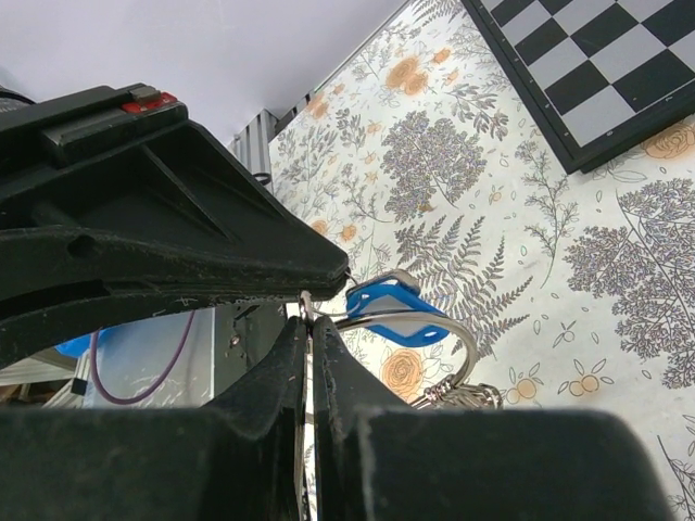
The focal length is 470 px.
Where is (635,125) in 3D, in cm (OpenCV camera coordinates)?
(18.2, -8.6, 31.1)

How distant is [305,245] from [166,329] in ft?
1.96

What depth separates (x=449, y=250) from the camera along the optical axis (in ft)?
1.29

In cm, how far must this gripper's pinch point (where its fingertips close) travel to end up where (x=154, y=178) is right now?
7.1

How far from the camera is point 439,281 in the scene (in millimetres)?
386

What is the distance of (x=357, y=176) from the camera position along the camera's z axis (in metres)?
0.53

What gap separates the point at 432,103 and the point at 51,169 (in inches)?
16.72

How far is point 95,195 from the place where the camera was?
0.14 m

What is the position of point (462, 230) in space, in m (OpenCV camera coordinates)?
(0.093, -0.024, 0.394)

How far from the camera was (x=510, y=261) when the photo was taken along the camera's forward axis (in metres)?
0.35

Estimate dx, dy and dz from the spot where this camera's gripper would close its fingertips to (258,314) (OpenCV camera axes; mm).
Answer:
(-90, 42, 385)

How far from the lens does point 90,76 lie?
70.8 centimetres

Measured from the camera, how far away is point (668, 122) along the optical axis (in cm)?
30.8

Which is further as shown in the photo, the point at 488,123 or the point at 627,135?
the point at 488,123

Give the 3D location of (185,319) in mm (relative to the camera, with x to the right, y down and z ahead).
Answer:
(-233, 85, 656)

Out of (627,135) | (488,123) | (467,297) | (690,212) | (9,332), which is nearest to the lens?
(9,332)

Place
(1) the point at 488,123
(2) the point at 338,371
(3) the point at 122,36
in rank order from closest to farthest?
(2) the point at 338,371, (1) the point at 488,123, (3) the point at 122,36

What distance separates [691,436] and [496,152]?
24.6 centimetres

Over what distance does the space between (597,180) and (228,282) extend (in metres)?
0.29

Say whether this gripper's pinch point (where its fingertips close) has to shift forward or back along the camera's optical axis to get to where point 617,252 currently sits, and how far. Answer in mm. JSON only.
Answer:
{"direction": "forward", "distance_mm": 155}

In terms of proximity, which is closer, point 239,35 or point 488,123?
point 488,123

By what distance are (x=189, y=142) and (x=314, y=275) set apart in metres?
0.07

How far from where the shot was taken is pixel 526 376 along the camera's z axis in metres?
0.31

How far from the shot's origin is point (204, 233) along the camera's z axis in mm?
150

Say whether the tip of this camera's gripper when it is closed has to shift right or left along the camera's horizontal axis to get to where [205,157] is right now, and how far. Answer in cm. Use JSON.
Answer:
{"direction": "left", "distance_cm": 3.9}

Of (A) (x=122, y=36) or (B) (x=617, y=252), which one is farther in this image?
(A) (x=122, y=36)

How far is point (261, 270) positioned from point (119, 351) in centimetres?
73.3
